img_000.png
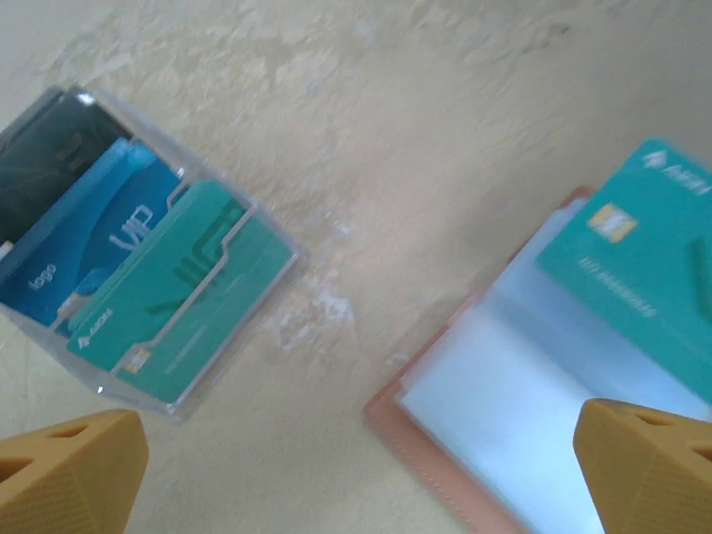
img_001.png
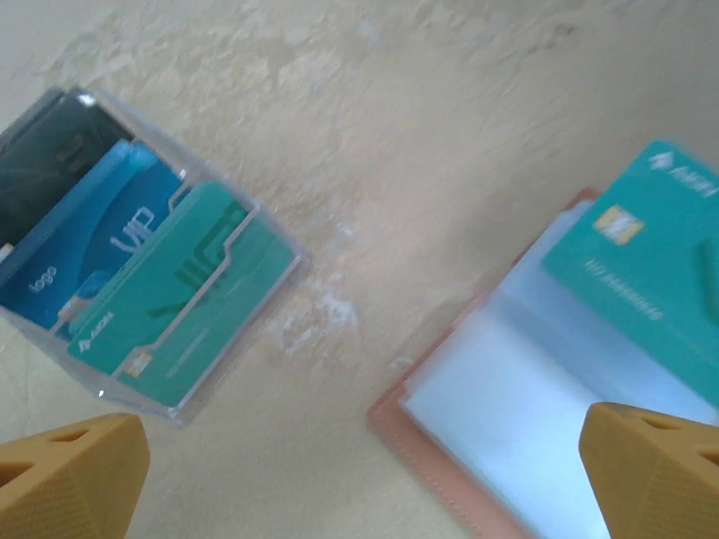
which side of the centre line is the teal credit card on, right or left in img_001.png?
left
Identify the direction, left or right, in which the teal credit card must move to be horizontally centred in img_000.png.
right
